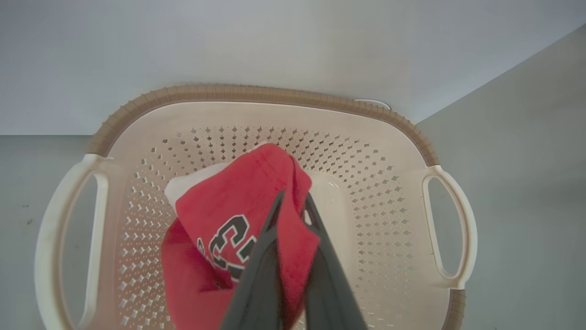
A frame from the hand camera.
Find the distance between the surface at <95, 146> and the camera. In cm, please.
16.3 cm

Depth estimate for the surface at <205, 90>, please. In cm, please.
17.9 cm

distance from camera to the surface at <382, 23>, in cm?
13.2 cm

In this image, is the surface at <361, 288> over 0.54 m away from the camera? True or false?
False

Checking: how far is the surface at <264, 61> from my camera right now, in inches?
6.2 in

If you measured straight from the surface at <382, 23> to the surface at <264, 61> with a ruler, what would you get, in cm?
7.8 cm

